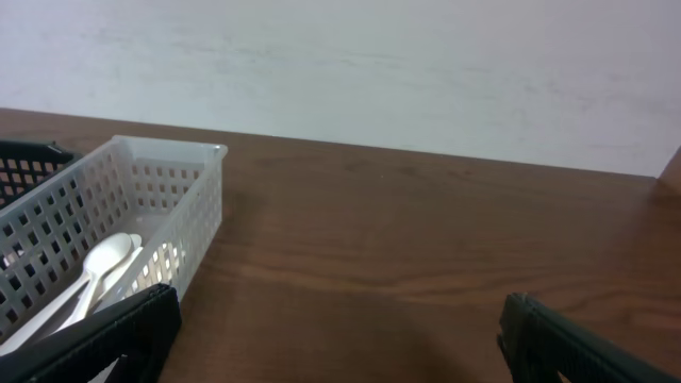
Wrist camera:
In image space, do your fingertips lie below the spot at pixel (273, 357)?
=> No.
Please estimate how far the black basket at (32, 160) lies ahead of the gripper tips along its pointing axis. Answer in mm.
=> ~238 millimeters.
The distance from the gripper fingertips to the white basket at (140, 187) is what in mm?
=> ~359 millimeters.
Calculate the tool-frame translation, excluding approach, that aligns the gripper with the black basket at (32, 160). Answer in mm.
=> Left: 296 millimeters, down: 39 millimeters.
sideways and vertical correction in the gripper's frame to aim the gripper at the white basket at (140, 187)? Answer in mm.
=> Left: 219 millimeters, down: 84 millimeters.
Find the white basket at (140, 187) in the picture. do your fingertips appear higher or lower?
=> Lower.
